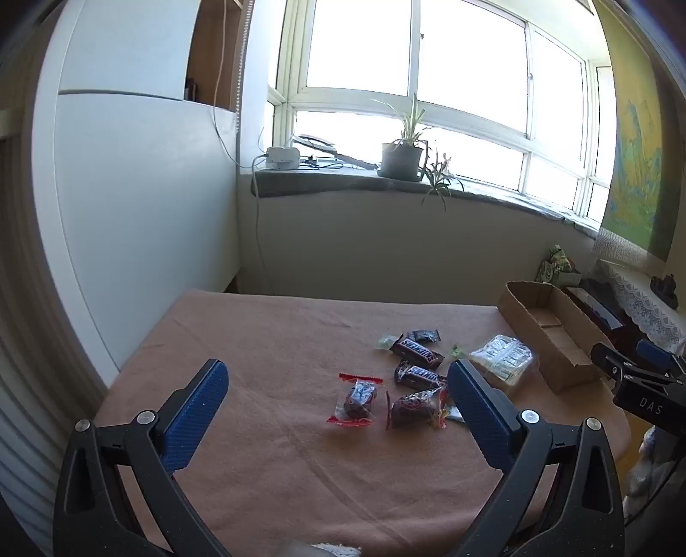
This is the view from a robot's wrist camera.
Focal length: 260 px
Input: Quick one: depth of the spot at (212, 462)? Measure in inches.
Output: 8 in
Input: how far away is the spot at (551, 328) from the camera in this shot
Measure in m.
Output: 0.42 m
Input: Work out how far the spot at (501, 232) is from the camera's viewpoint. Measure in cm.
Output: 81 cm
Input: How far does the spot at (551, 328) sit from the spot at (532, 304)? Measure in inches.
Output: 3 in
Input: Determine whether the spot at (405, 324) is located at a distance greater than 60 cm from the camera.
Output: no
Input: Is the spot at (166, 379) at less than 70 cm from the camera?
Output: yes
